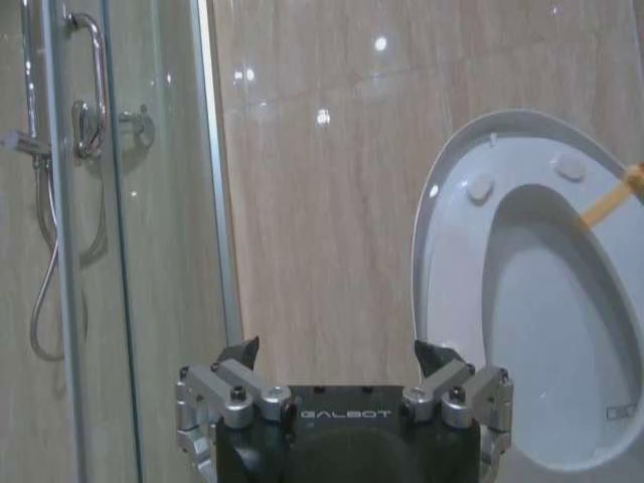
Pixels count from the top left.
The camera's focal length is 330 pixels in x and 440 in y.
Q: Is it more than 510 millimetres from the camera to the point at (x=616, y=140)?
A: yes
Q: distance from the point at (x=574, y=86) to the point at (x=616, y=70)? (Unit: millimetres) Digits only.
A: 96
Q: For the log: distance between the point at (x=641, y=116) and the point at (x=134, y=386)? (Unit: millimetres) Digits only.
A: 1121
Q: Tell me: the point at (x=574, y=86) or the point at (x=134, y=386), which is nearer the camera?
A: point at (x=134, y=386)
